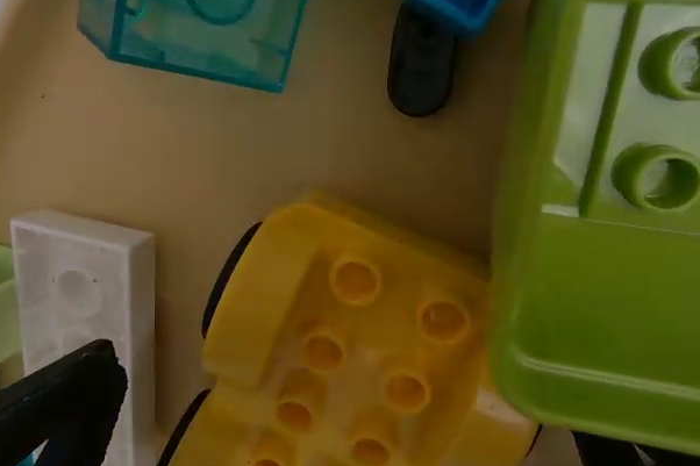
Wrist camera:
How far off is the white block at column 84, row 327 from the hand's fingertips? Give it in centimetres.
Approx. 6.4 centimeters.
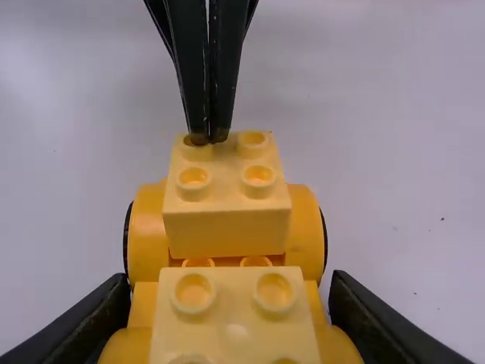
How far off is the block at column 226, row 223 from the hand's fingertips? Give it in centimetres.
Approx. 2.8 centimeters.
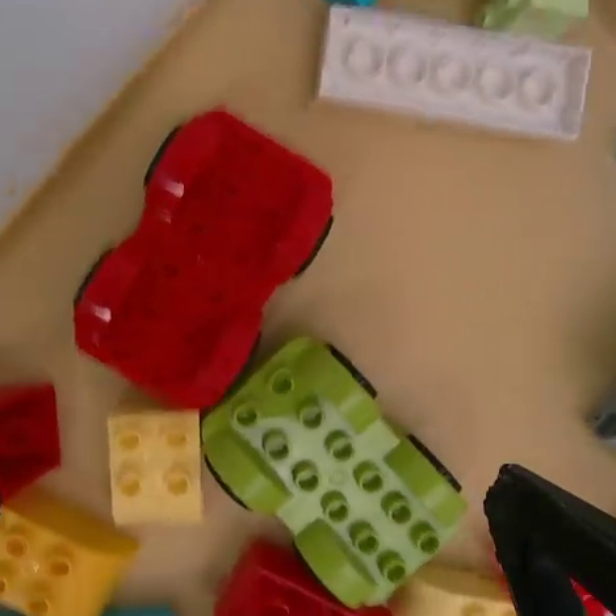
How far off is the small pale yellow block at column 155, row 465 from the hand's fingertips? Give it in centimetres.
Approx. 9.8 centimeters.
